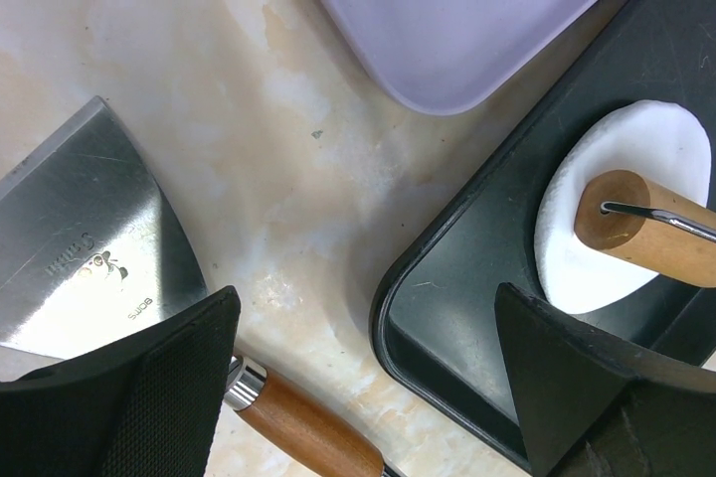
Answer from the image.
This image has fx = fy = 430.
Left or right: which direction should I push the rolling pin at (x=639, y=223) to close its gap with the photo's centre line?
left
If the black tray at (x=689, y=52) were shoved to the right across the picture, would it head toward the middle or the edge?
the edge
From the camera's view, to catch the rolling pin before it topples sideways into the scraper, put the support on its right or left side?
left
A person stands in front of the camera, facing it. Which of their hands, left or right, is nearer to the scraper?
right
